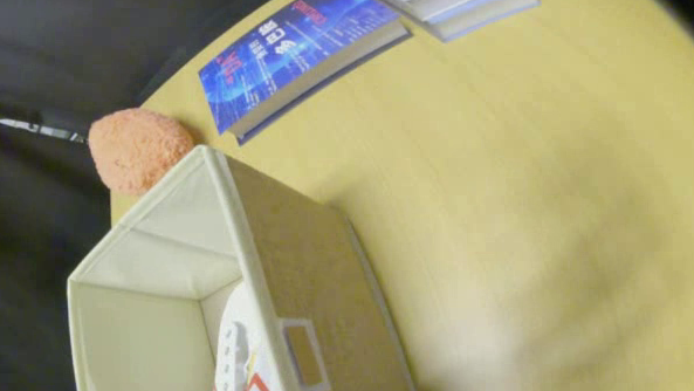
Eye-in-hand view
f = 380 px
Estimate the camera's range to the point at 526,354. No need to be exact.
25 cm
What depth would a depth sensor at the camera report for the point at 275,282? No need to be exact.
17 cm
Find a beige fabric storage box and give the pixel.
334,349
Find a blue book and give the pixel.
300,52
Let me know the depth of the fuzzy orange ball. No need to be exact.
43 cm
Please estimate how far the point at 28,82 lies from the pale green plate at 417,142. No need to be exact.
This photo doesn't show any pale green plate.
